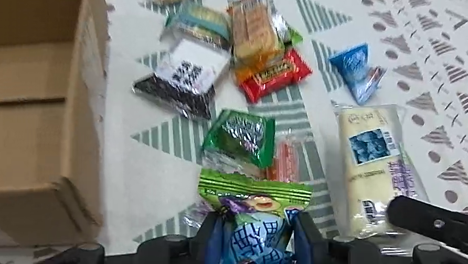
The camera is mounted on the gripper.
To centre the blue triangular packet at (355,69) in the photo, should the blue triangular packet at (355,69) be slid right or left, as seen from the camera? left
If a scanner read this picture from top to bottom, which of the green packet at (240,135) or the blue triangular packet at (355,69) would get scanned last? the green packet
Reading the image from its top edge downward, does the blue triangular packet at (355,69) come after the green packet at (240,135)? no
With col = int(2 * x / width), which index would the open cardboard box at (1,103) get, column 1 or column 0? column 0
